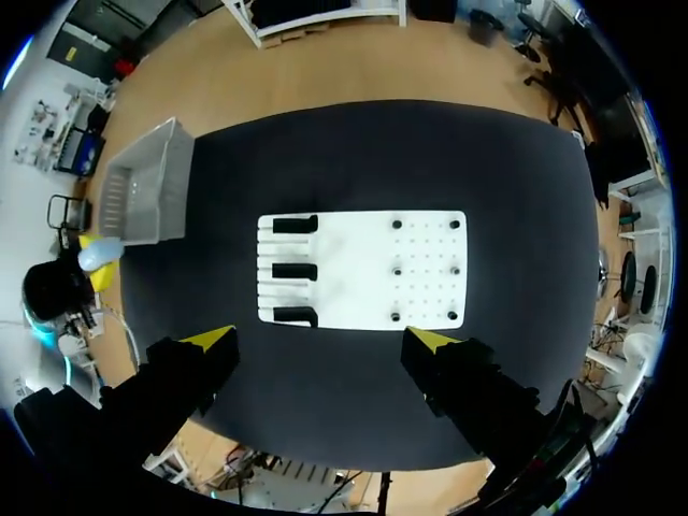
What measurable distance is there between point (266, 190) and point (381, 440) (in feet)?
1.525

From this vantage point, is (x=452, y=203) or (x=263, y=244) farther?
(x=263, y=244)

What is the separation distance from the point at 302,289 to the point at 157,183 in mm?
436

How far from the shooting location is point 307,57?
1163mm

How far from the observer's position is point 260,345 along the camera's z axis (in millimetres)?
332

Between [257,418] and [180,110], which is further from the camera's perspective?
[180,110]

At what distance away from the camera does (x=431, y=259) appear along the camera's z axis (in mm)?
277

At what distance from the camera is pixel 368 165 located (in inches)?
11.95

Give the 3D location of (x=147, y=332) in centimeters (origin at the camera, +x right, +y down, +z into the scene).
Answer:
(-44.8, 20.2, 40.3)

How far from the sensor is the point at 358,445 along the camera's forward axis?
11.55 inches

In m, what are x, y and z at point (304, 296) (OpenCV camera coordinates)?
(-0.034, 0.063, 0.312)

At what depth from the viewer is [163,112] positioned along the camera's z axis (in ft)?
4.773

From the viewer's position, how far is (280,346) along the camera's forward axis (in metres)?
0.325

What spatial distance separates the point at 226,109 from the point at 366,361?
173.0cm

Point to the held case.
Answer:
(100, 254)

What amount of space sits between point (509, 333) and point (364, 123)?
0.393 m

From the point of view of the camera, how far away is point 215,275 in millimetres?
353

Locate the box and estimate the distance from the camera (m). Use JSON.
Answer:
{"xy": [145, 195], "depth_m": 0.417}

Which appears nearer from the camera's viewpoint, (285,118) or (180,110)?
(285,118)

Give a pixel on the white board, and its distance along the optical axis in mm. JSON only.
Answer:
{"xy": [367, 275], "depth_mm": 295}
